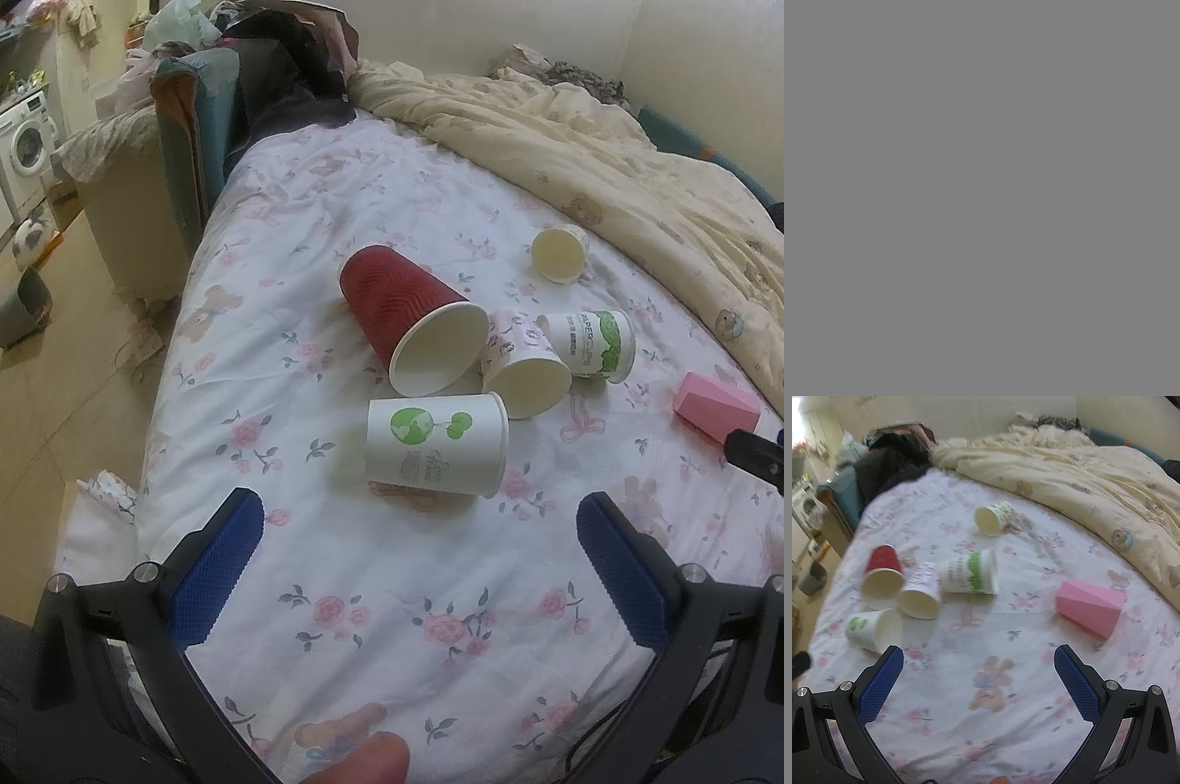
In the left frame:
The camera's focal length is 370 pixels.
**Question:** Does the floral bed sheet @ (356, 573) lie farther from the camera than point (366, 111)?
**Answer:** no

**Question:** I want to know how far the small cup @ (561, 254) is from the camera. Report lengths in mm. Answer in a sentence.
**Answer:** The depth is 392 mm.

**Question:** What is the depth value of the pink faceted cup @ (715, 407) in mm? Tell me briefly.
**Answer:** Estimated at 277 mm.

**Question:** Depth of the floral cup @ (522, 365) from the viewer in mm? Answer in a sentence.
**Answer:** It's 251 mm away.

